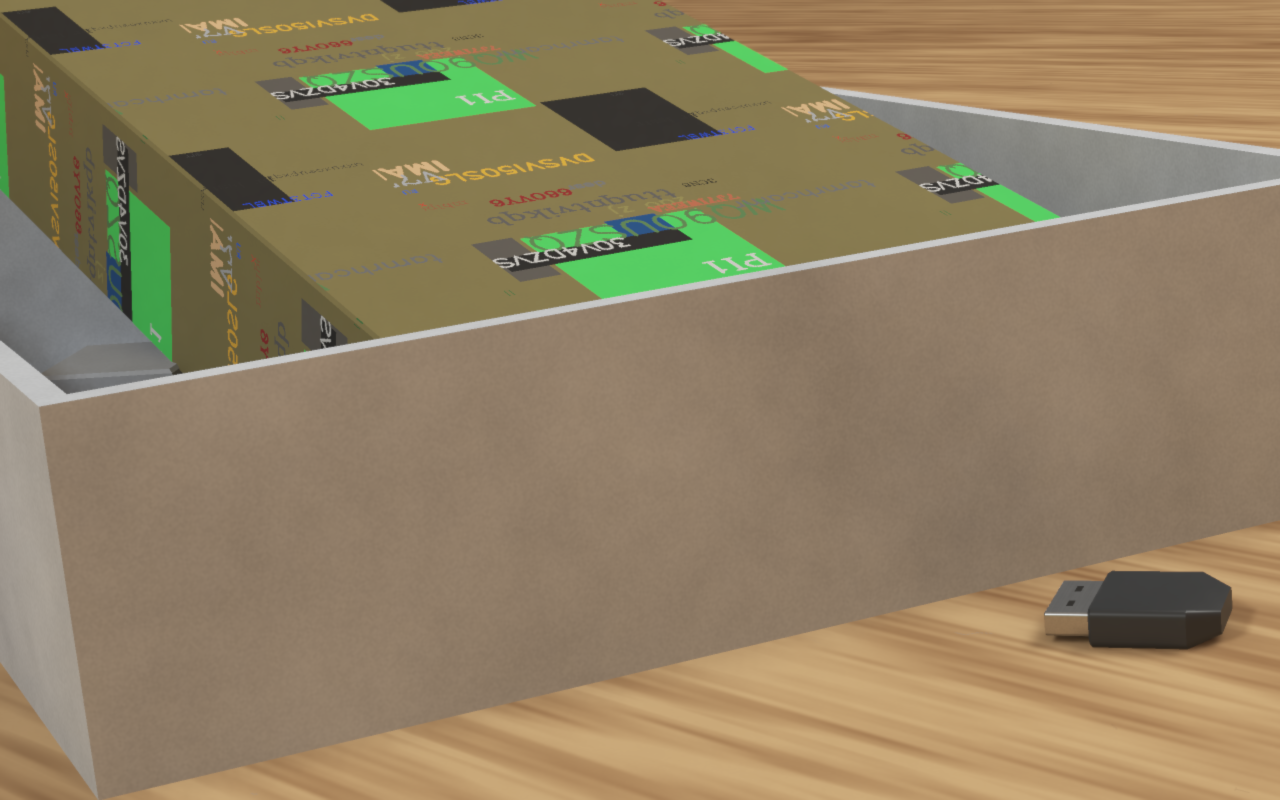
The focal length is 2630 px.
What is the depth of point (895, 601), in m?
0.548
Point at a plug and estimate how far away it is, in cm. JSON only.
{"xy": [1141, 609], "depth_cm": 50.9}
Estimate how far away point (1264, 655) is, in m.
0.501
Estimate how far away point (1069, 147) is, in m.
0.687
